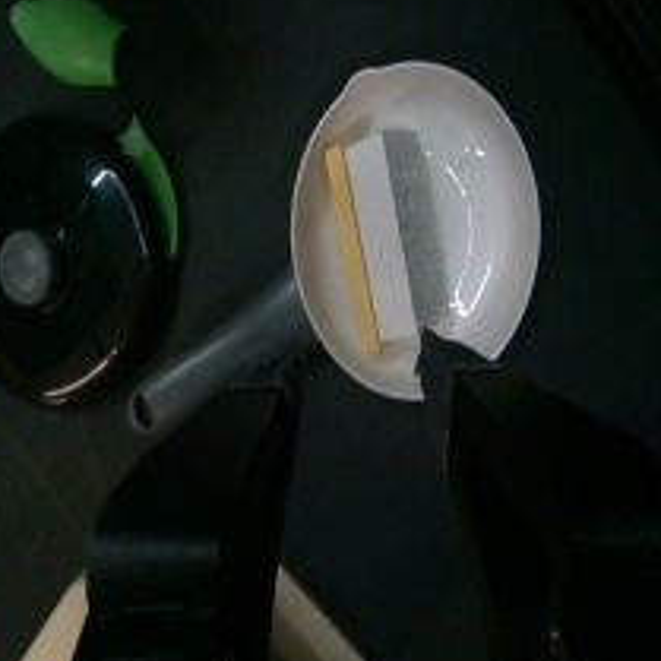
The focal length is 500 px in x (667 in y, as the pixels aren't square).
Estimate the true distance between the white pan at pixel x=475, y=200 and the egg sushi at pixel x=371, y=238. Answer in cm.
5.8 cm
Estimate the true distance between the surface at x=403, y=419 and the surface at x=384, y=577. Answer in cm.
6.5 cm
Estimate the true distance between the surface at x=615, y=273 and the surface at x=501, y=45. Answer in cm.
10.8 cm
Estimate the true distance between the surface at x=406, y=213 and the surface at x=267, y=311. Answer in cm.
8.0 cm
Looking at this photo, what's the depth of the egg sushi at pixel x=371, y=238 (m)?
0.244 m
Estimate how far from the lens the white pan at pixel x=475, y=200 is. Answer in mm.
253 mm
